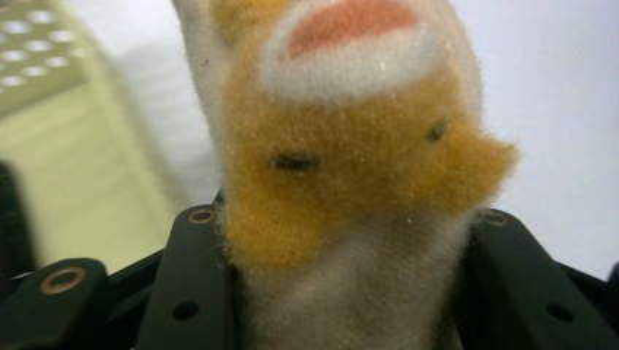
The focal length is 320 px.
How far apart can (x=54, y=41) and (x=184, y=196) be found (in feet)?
0.410

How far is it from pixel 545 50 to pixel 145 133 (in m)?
0.322

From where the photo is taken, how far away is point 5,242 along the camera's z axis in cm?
18.2

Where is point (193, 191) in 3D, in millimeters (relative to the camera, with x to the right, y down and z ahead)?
(-79, 11, 215)

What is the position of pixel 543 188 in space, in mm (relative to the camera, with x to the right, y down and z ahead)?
(170, 10, 228)

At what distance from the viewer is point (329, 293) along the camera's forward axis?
0.206 ft

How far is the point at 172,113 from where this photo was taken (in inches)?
9.03

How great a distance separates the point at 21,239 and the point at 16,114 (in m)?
0.093

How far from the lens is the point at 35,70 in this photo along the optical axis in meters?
0.205

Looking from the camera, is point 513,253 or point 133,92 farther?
point 133,92

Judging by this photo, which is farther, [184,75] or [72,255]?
[184,75]

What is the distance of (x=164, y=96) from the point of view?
9.13 inches

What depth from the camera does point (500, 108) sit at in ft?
0.800

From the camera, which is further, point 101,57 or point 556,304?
point 101,57

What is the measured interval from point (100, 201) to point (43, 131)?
0.222 ft

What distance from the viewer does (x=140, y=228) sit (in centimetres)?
20.4

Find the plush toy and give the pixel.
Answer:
(351, 146)

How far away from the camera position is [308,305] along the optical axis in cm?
6.3
